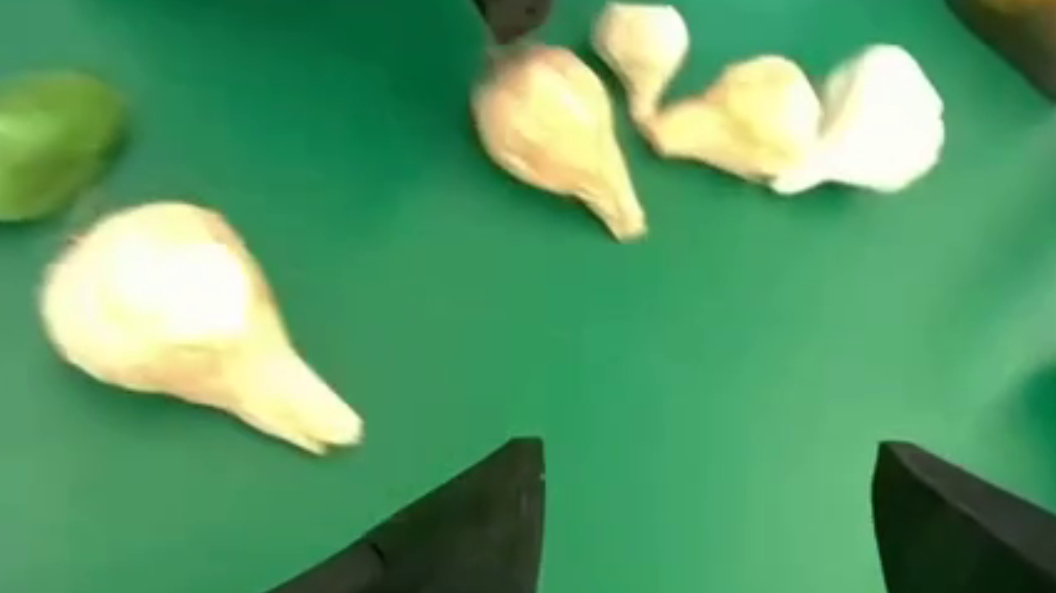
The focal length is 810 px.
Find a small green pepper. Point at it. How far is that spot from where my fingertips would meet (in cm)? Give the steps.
Where the fingertips would meet: pixel (707, 483), depth ≈ 11.0 cm
Small green pepper: pixel (13, 145), depth ≈ 17.0 cm
Ahead = object depth - fingertip depth = 17.0 - 11.0 = 6.0 cm
Right of the fingertips ≈ -14.2 cm
Down from the fingertips ≈ -6.1 cm
Straight-line distance = √(ahead² + right² + down²) = √(6.0² + (-14.2)² + (-6.1)²) = 16.6 cm
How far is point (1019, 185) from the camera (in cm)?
45.2
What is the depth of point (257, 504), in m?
0.19
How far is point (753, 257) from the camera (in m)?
0.31
